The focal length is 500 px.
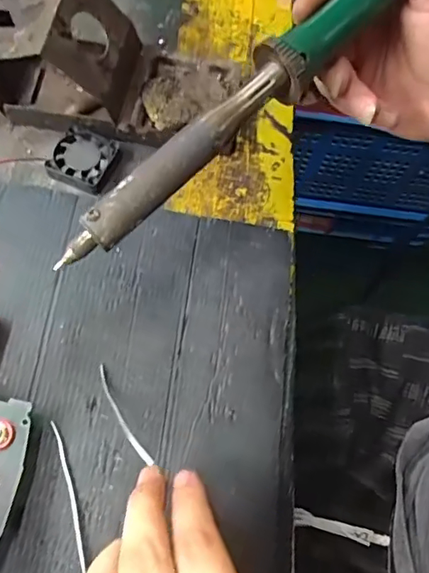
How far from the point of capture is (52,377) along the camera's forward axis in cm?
29.0

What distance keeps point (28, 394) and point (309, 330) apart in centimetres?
22.5

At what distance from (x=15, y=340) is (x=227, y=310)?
13.2 cm

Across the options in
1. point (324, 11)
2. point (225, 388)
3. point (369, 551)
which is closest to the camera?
point (324, 11)

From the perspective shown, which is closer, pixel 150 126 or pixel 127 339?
pixel 127 339

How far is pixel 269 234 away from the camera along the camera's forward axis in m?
0.339

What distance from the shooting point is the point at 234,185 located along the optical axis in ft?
1.166

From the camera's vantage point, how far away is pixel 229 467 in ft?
0.912

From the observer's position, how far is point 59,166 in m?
0.344

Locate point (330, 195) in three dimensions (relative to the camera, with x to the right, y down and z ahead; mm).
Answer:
(197, -153, 855)

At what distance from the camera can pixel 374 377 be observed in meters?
0.384

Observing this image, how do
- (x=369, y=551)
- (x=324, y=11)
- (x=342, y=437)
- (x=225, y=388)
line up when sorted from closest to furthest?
(x=324, y=11), (x=225, y=388), (x=369, y=551), (x=342, y=437)

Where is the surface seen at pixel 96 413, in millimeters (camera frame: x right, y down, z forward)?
(-68, 74, 284)

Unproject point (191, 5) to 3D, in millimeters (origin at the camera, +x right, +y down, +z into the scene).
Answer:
(-19, -230, 419)

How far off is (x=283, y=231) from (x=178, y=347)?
0.109 m

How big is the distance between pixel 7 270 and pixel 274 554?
0.769 ft

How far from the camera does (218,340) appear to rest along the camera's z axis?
1.001ft

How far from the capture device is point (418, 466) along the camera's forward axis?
0.343 meters

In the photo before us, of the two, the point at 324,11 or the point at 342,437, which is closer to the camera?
the point at 324,11

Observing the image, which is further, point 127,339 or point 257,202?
point 257,202

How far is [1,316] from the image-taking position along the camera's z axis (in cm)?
30.3

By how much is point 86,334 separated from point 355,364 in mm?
210

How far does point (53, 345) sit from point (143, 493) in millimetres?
117
